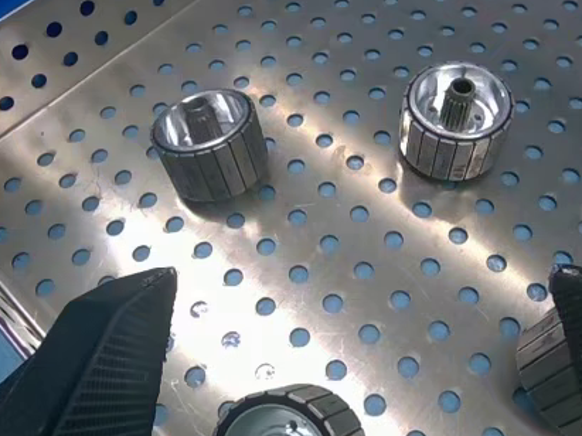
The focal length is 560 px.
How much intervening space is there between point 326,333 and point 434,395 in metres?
0.04

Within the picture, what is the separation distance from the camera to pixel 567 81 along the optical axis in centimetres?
22.7

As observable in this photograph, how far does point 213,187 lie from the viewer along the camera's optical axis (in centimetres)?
19.7

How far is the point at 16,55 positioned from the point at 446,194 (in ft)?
0.57

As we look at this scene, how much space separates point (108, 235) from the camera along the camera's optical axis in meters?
0.21

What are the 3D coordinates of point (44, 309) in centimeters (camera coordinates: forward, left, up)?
(19.3, 8.5, -3.1)

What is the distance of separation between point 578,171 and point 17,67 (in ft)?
0.72

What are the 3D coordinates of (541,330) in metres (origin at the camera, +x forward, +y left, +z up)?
(0.161, -0.073, -0.033)

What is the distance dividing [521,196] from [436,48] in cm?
7.8

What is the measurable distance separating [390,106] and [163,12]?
0.375 feet

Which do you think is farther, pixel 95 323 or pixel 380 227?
pixel 380 227

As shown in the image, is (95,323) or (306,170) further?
(306,170)

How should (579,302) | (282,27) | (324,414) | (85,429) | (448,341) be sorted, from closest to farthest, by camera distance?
1. (85,429)
2. (579,302)
3. (324,414)
4. (448,341)
5. (282,27)

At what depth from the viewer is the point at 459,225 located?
201 mm

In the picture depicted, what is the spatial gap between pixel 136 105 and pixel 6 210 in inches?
2.62

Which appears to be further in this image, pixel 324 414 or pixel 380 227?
pixel 380 227

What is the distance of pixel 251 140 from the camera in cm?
19.4

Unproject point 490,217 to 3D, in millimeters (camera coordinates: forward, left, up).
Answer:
(202, -72, 0)

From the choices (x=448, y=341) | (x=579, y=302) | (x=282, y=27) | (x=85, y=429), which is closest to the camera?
(x=85, y=429)

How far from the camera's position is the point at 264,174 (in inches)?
8.58

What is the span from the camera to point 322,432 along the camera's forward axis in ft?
0.45

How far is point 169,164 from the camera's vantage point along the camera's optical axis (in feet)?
0.64

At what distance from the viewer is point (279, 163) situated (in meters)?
0.22
